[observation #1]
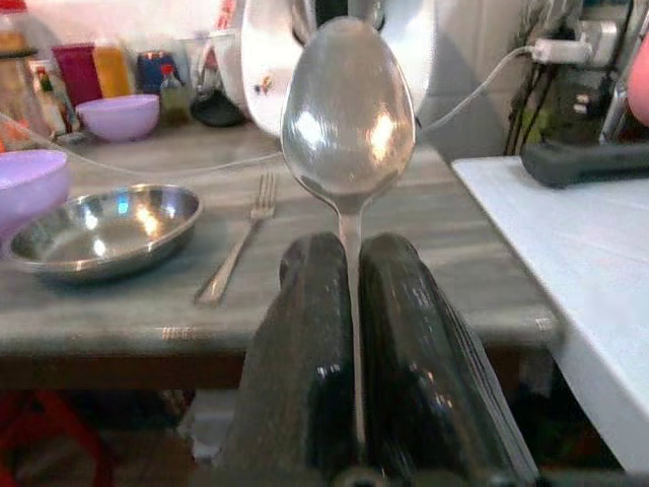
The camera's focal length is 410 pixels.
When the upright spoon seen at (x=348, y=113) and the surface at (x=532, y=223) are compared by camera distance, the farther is the surface at (x=532, y=223).
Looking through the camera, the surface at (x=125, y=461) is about 95.6 centimetres away.
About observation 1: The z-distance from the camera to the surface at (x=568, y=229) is 34.7 centimetres.
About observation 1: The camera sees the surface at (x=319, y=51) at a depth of 12.3 centimetres.
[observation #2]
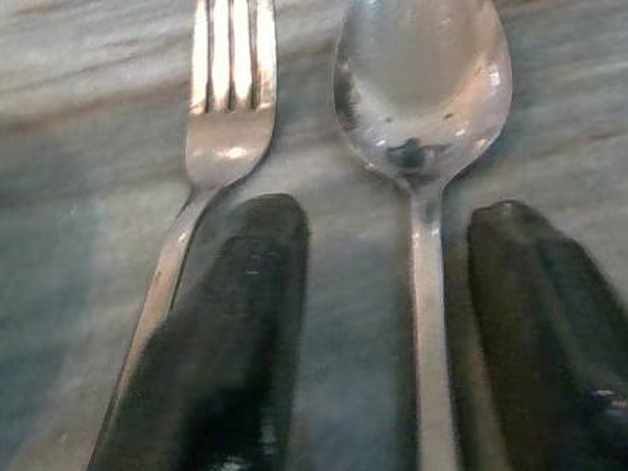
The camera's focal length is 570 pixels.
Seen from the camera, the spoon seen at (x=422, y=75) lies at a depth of 11.9 centimetres.
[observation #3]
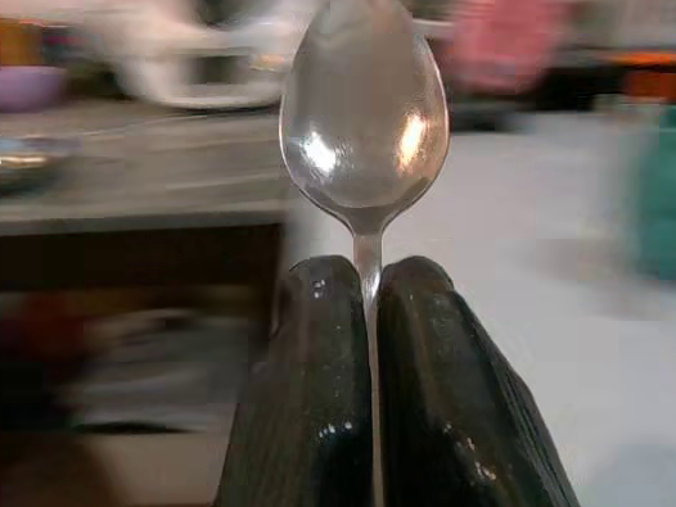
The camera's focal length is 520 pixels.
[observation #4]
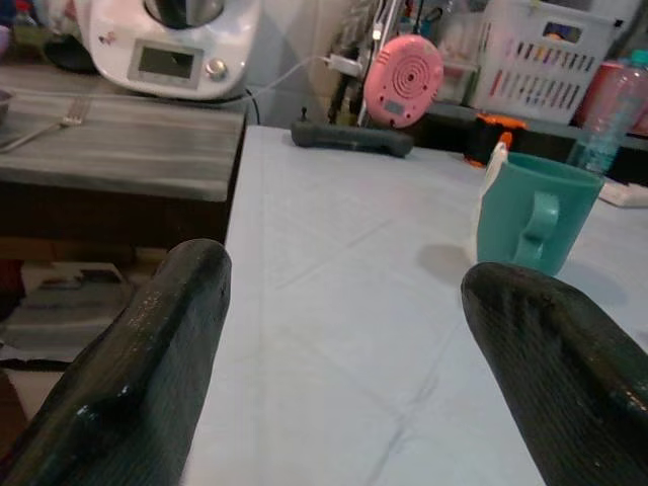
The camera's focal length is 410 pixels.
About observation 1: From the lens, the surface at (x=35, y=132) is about 63.7 centimetres away.
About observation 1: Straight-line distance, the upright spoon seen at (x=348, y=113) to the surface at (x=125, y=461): 111.2 centimetres.
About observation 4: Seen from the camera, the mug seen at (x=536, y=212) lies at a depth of 25.6 centimetres.
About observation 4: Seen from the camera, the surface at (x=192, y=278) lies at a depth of 7.8 centimetres.
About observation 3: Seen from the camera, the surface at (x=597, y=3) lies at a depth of 72.1 centimetres.
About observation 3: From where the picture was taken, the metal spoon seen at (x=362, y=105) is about 11.9 centimetres away.
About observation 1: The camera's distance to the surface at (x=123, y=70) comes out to 78.3 centimetres.
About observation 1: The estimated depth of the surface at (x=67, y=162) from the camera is 38.6 centimetres.
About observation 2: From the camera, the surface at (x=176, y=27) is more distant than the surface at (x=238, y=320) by 8.9 centimetres.
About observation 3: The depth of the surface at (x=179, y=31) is 81.2 centimetres.
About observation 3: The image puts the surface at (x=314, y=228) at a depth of 41.9 centimetres.
